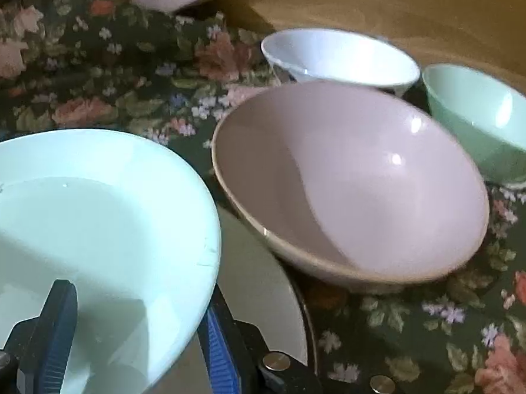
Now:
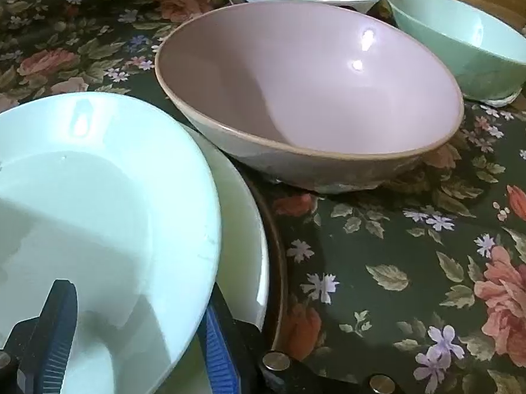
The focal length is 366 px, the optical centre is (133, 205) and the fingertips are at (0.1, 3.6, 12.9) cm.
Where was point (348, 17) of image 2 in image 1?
[388, 107]
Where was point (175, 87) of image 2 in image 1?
[227, 176]
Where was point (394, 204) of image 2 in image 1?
[413, 295]
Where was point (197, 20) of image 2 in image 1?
[247, 101]
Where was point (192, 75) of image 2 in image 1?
[242, 163]
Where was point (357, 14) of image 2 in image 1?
[395, 100]
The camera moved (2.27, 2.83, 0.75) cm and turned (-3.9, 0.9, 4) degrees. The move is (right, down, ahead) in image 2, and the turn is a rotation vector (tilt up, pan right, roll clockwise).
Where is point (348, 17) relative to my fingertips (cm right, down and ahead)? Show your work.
Same point in image 1: (388, 107)
Lens distortion: too large to triangulate
Depth ≈ 17.2 cm
Right of the camera ≈ 13.1 cm
Down from the camera ≈ -11.5 cm
Offset = (right, down, depth) − fingertips = (13.1, -11.5, 17.2) − (0.1, 3.6, 12.9) = (13.0, -15.1, 4.3) cm
Is that point where the fingertips would close? no
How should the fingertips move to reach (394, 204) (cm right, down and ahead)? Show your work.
Same point in image 1: (413, 295)
Lens distortion: too large to triangulate
Depth ≈ 14.1 cm
Right of the camera ≈ 12.4 cm
Down from the camera ≈ -0.1 cm
Offset = (right, down, depth) − fingertips = (12.4, -0.1, 14.1) − (0.1, 3.6, 12.9) = (12.3, -3.7, 1.2) cm
Is that point where the fingertips would close? no
